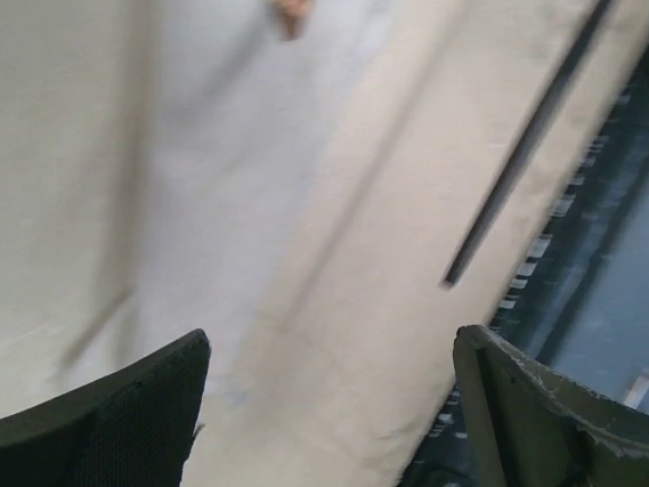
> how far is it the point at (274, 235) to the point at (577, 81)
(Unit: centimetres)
The distance is about 30.1 centimetres.
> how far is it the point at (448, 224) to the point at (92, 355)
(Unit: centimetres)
The distance is about 23.8 centimetres.
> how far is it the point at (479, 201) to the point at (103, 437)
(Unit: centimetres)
The distance is about 32.1 centimetres.
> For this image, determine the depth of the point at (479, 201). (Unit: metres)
The depth is 0.362 metres.
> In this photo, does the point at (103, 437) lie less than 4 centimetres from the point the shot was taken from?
No
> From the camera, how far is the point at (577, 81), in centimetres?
It's about 38.8 centimetres away.
